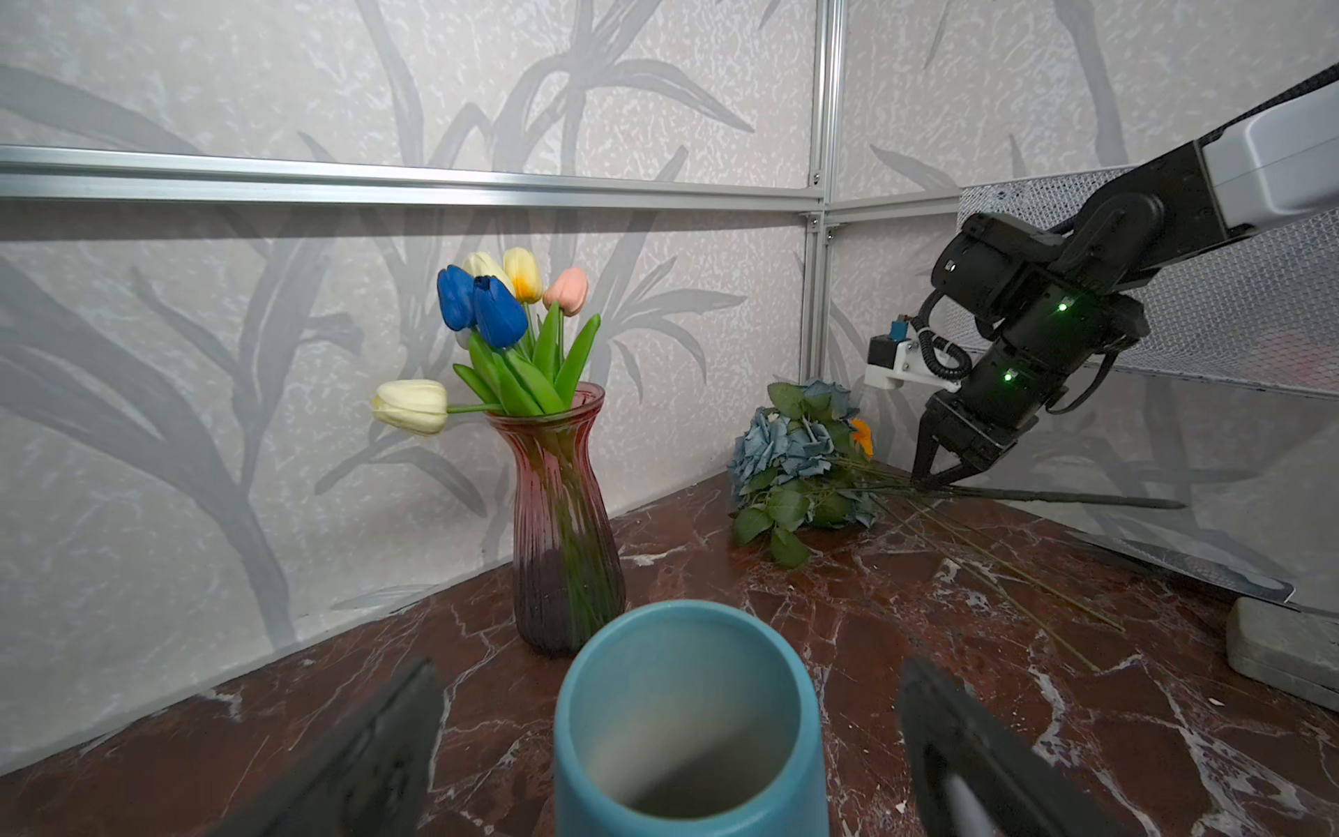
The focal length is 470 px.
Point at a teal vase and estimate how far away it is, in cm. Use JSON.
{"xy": [687, 725], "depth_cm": 16.5}
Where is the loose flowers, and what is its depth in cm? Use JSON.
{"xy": [789, 463], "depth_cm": 54.4}
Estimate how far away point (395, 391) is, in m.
0.292
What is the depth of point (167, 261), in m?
0.370
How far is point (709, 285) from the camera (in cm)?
71.9
